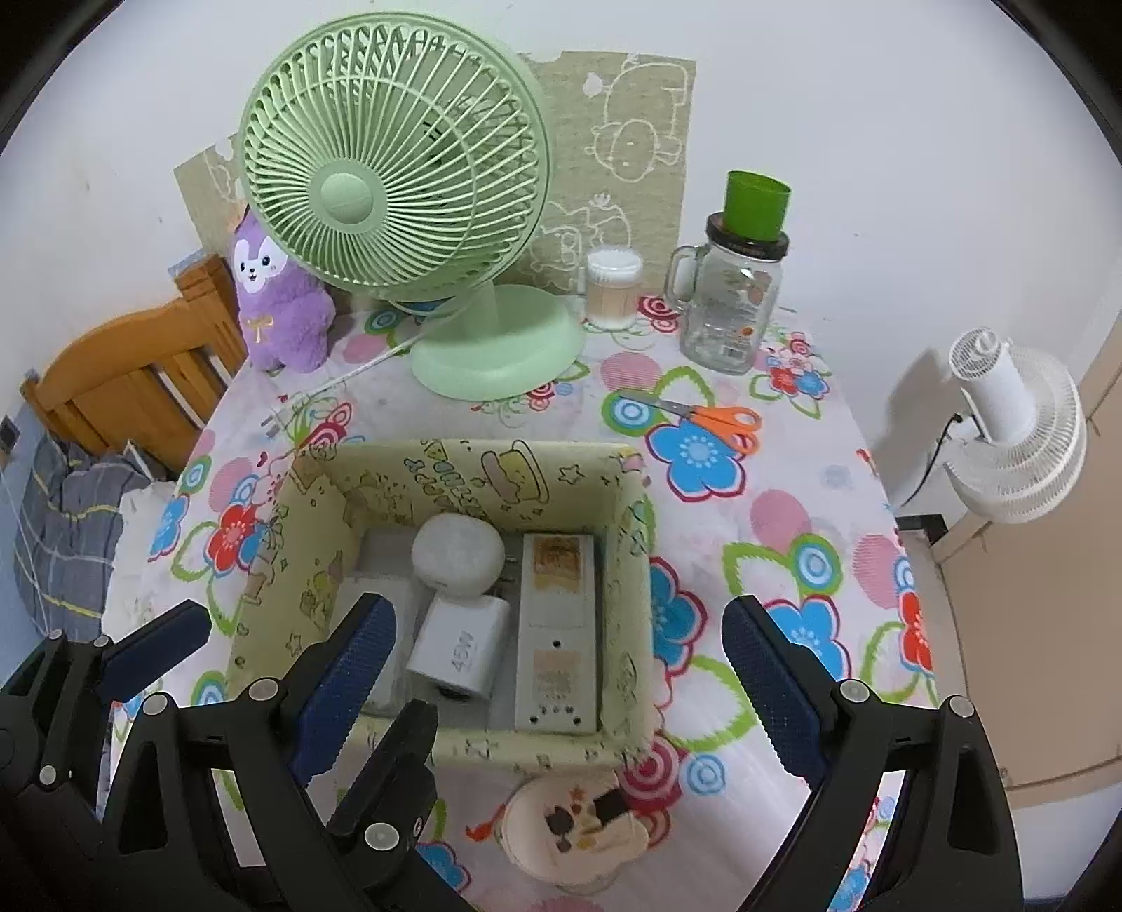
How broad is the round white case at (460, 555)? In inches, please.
2.2 in.
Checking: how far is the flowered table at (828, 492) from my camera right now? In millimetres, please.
309 mm.
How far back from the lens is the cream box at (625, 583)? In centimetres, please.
18.7 cm.
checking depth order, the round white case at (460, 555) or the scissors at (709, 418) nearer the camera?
The round white case.
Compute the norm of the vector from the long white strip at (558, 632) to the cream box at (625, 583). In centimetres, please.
6.8 cm.
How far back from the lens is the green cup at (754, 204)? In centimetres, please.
25.4 cm.
